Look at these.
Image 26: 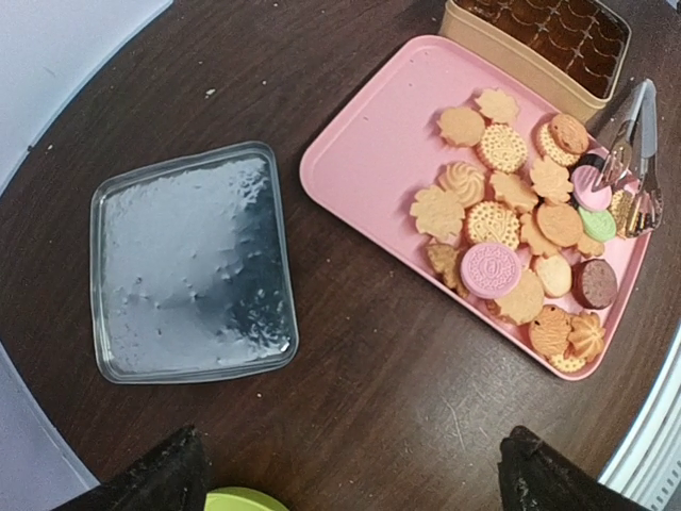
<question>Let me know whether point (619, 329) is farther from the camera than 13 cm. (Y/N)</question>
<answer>Y</answer>
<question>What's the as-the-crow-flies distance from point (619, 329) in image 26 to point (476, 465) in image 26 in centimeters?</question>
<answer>~18.1 cm</answer>
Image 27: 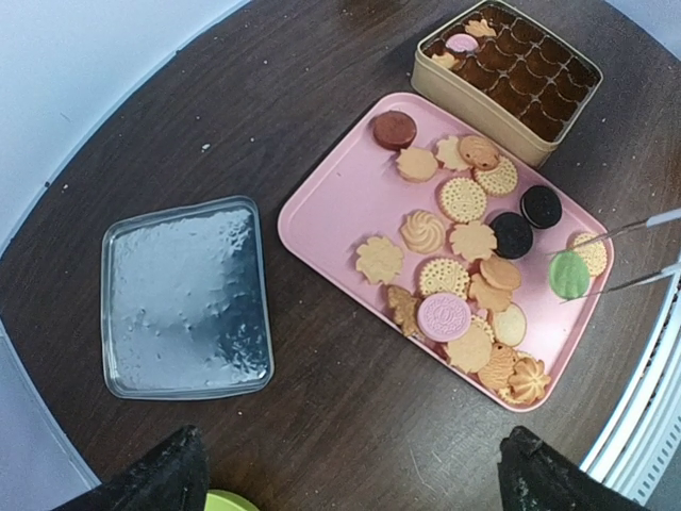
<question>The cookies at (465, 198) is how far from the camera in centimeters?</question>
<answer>~32.9 cm</answer>
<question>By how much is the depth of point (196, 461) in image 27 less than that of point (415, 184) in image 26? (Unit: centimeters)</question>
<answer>19.8 cm</answer>
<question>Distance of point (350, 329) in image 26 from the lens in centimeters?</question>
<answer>~26.8 cm</answer>
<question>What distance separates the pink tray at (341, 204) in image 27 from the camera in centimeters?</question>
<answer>~34.1 cm</answer>
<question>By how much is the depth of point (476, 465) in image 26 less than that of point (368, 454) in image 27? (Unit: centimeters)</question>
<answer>3.9 cm</answer>
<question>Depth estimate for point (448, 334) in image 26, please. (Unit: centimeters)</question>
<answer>~26.7 cm</answer>
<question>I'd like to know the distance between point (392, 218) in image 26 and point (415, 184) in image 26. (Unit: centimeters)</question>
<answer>~3.6 cm</answer>
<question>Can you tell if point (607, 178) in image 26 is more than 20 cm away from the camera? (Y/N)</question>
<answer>Y</answer>
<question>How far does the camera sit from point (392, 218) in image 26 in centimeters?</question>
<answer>~27.9 cm</answer>
